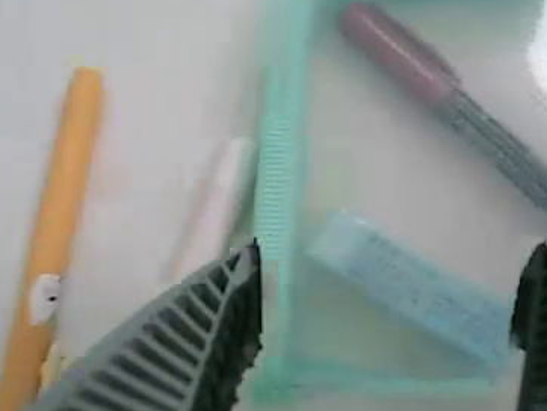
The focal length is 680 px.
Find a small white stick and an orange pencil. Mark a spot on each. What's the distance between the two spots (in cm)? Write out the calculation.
Small white stick: at (212, 207), depth: about 20.8 cm
Orange pencil: at (53, 230), depth: about 20.5 cm
Difference in the image plane: about 4.7 cm
Depth difference = 20.8 - 20.5 = 0.3 cm
Total distance = sqrt(difference in the image plane^2 + depth difference^2) = sqrt(4.7^2 + 0.3^2) = 4.7 cm
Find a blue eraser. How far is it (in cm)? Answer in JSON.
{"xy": [401, 283], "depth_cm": 19.4}
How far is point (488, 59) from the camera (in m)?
0.21
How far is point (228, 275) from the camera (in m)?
0.12
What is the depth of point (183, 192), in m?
0.21
